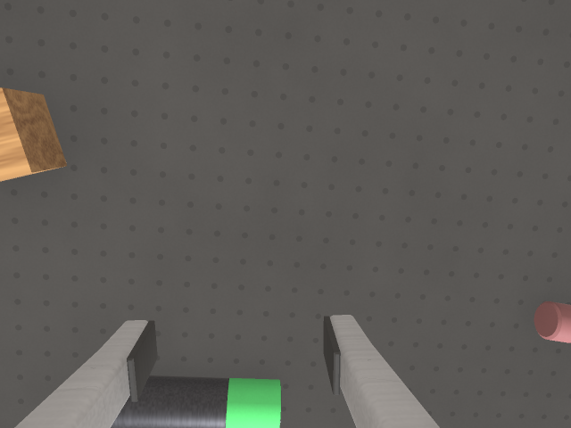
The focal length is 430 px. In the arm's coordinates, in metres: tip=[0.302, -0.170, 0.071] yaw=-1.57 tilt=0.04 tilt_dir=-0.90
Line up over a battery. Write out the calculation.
Battery: at (203, 403)
Going straight down, the gripper lands at: (243, 284)
Gap right in the picture ≈ -0.016 m
Gap up in the picture ≈ -0.042 m
Picture right, in the arm's axes = (cos(yaw), sin(yaw)) = (cos(-1.57), sin(-1.57)) = (0.001, -1.000)
Picture up, in the arm's axes = (-sin(yaw), cos(yaw)) = (1.000, 0.001)
Move = gap right × picture right + gap up × picture up = -0.016 × (0.001, -1.000) + (-0.042) × (1.000, 0.001) = (-0.042, 0.016) m
Target = tip + move = (0.302, -0.170) + (-0.042, 0.016) = (0.260, -0.154) m
Distance to move = √((-0.042)² + 0.016²) = 0.045 m
Lined up already (within 0.02 m)? 0.045 ≥ 0.02, so no
